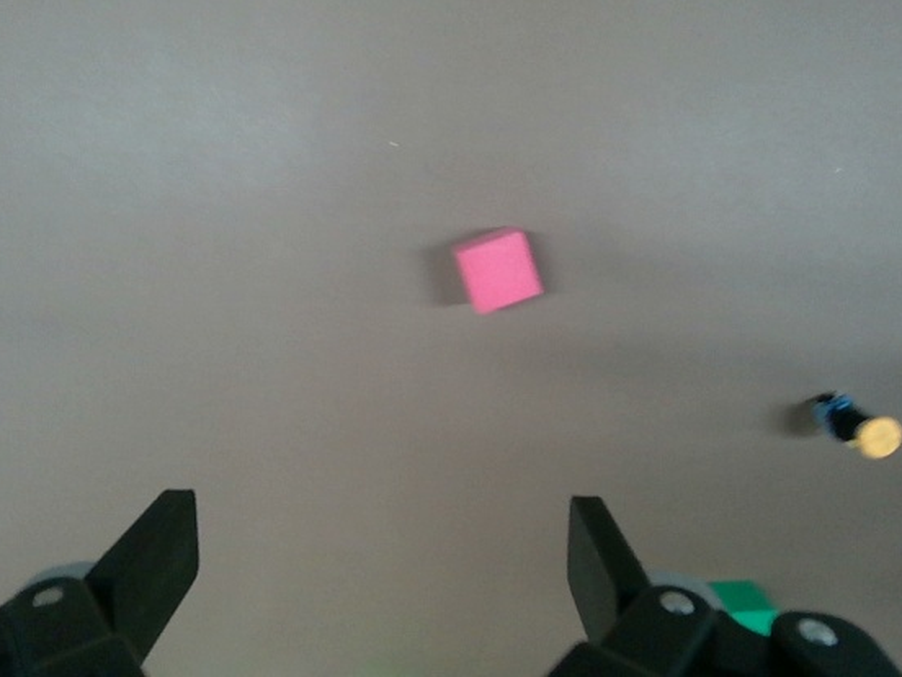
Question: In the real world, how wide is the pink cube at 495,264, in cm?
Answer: 6.2

